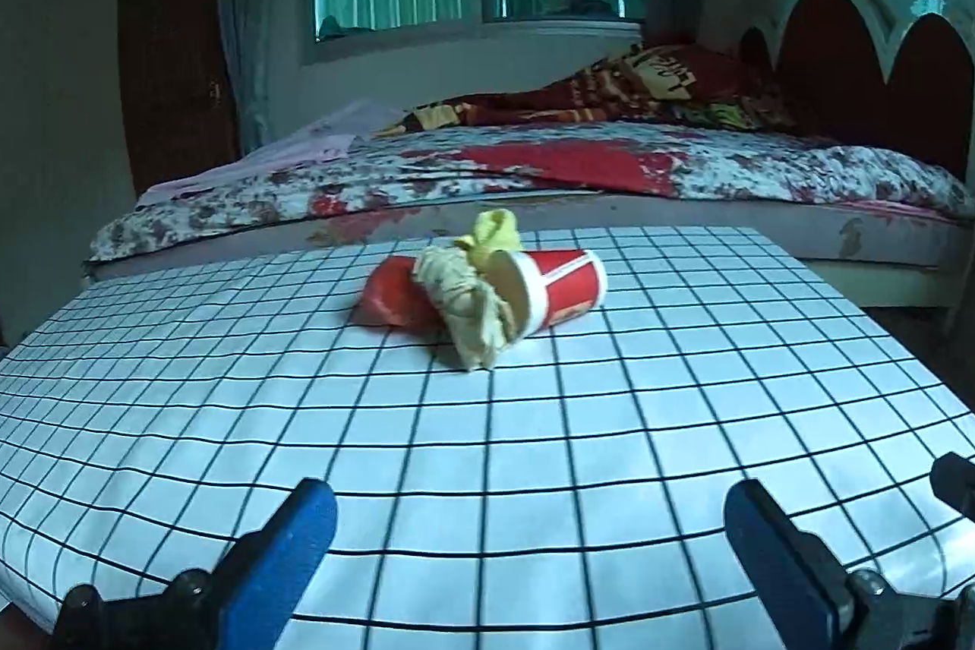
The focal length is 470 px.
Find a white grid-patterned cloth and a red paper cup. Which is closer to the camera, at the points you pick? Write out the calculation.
White grid-patterned cloth: at (528, 585), depth ~ 17.8 cm
Red paper cup: at (545, 287), depth ~ 32.3 cm
Compare the depths: 17.8 < 32.3
Closer: white grid-patterned cloth
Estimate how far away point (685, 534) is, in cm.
19.3
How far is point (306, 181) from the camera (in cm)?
62.7
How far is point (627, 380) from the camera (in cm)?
30.0
